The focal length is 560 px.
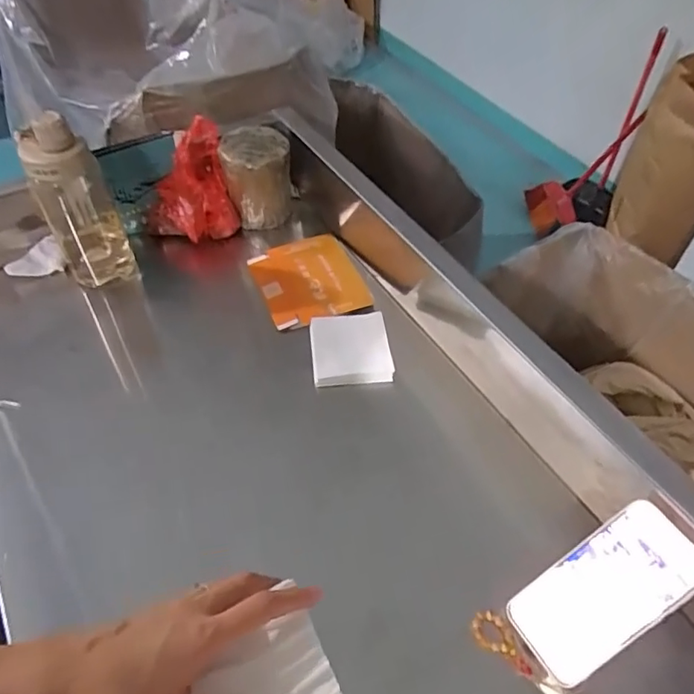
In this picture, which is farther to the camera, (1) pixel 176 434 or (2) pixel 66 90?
(2) pixel 66 90

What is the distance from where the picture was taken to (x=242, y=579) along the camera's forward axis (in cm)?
40.4

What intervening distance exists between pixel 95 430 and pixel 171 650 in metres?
0.38

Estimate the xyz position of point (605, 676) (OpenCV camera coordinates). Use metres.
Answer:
(0.215, 0.274, 0.462)

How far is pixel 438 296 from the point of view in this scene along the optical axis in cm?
71.2

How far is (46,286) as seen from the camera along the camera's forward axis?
2.439 ft

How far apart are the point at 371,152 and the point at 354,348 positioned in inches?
34.95

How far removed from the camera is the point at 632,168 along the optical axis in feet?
5.69

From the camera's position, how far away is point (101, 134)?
0.86 m

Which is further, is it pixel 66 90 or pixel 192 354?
pixel 66 90

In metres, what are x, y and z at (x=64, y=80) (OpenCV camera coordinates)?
(-0.519, -0.489, 1.023)

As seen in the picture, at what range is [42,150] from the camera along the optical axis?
57.9 cm

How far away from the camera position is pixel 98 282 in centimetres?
72.7

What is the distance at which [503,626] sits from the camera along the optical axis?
0.47 meters

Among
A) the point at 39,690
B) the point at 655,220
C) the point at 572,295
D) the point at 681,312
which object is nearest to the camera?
the point at 39,690

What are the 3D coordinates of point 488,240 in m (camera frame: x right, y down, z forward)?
(0.548, -0.413, 2.148)

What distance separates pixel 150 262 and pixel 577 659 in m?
0.70

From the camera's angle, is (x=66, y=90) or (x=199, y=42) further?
(x=66, y=90)

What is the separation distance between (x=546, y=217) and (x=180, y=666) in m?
2.12

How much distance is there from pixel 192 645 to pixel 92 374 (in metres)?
0.43

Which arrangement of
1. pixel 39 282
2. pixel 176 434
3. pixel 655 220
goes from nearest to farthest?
pixel 176 434 < pixel 39 282 < pixel 655 220

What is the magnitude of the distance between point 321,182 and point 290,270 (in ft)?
0.56

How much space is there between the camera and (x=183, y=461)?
655 millimetres
